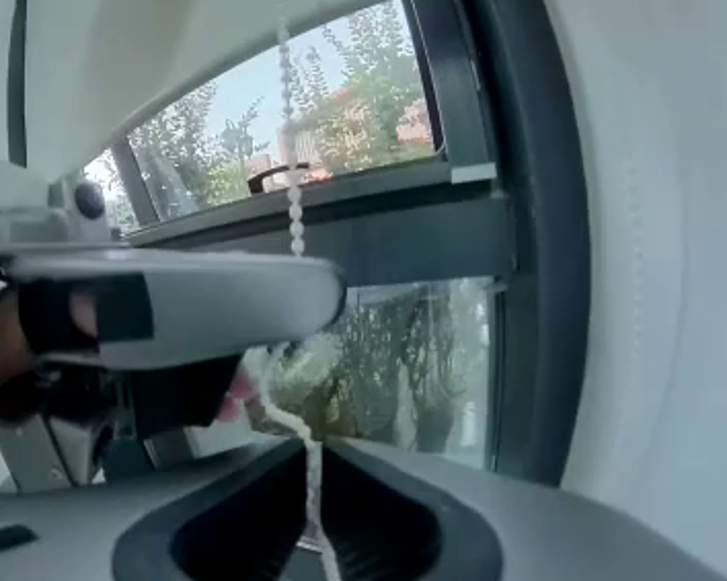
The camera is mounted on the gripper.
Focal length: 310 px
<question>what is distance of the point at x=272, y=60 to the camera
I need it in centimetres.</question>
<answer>43.0cm</answer>
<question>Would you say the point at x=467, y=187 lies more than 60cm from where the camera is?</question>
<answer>nope</answer>
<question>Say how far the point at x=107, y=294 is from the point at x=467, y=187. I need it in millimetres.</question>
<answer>241mm</answer>
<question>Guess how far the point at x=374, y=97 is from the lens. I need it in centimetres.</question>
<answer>42.3cm</answer>
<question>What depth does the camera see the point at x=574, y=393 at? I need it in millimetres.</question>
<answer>198mm</answer>
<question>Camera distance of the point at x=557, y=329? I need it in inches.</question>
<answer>7.6in</answer>
